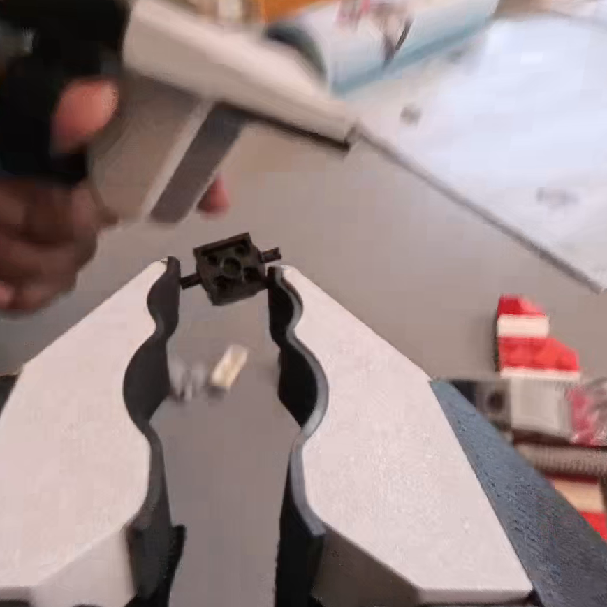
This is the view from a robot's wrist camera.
(1) Which would the camera see as farther away: point (344, 525) or point (177, 361)? Answer in a sentence.
Solution: Point (177, 361) is more distant.
(2) Compute the depth of point (137, 38) in camera coordinates. Tell me briefly.
Solution: Somewhere near 14.3 cm.
(3) In the actual world, point (177, 361) is how far from point (470, 506)? Answer in a sentence.
Solution: It comes to 16.8 cm.
(4) Looking at this photo, what's the depth of point (470, 506)? Tell me briefly.
Solution: 7.7 cm or so.
(5) Which one's further back, point (205, 334) or point (299, 375)? Answer in a sentence.
Solution: My answer is point (205, 334).
(6) please estimate depth for point (444, 85)
Tell me briefly.
Solution: Somewhere near 34.5 cm.
(7) Kindly provide the distance between point (344, 525) and point (444, 85). Tell me briefly.
Solution: Roughly 32.2 cm.
